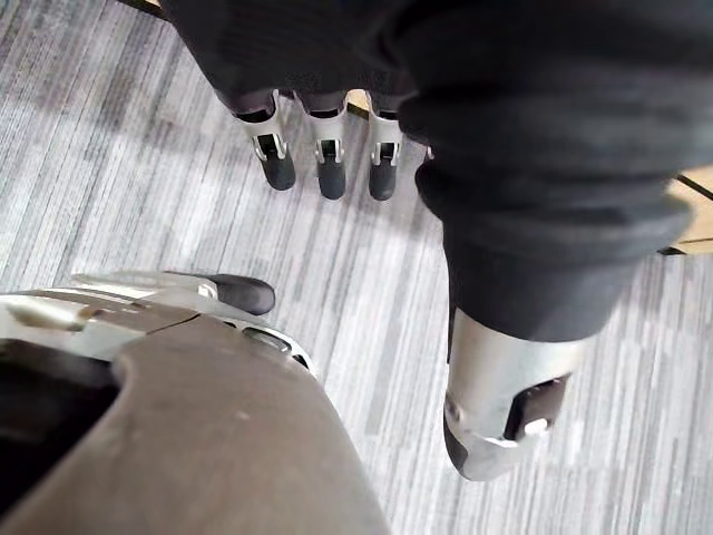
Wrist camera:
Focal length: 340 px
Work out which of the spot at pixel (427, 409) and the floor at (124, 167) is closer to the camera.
the floor at (124, 167)
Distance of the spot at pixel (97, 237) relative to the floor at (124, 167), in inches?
roughly 4.4 inches
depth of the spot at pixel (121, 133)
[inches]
roughly 20.1 inches
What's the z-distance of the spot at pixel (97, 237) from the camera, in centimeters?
roughly 50.1 centimeters
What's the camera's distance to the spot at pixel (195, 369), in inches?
roughly 4.4 inches
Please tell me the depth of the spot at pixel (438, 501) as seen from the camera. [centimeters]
roughly 65.8 centimeters
